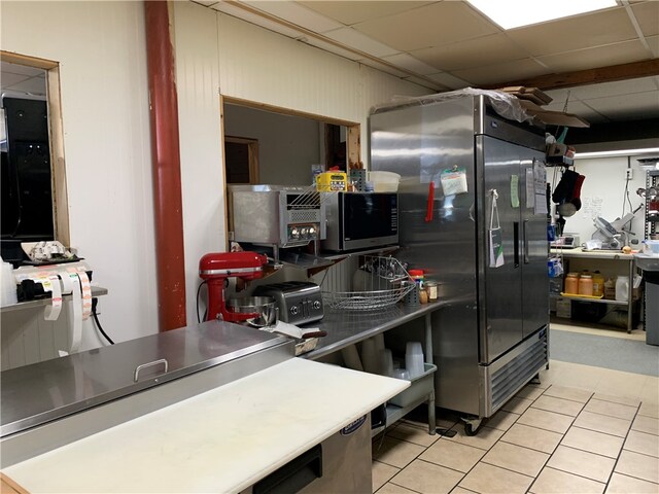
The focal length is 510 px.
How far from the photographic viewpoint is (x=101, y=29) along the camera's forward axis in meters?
2.11

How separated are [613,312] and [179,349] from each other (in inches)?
229

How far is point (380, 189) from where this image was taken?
10.9 ft

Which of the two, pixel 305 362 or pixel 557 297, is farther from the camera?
pixel 557 297

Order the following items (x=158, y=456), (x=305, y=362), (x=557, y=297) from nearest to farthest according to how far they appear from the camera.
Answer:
(x=158, y=456), (x=305, y=362), (x=557, y=297)

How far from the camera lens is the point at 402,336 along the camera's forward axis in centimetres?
348

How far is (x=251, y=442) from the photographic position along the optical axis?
1323 mm

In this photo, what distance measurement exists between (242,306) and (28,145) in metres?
1.13

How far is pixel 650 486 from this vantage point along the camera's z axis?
8.56 feet

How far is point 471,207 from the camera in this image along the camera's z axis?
10.4ft

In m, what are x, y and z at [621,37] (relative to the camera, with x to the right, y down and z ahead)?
(1.84, -1.32, 3.21)

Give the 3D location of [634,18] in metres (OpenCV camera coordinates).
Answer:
(1.72, -1.29, 2.87)

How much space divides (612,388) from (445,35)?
9.70 feet

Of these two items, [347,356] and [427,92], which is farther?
[427,92]

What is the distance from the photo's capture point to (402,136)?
11.4ft

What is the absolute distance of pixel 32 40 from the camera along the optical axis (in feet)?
6.22

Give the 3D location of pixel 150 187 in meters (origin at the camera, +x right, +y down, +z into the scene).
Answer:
(-0.80, -0.27, 2.29)

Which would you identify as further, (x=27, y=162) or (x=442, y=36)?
(x=442, y=36)

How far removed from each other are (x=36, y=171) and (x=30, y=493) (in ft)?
4.75

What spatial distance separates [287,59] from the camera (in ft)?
9.80

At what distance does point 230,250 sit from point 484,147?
1654 mm

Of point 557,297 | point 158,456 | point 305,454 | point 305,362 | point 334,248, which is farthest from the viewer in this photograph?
point 557,297

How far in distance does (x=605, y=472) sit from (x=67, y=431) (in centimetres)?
269
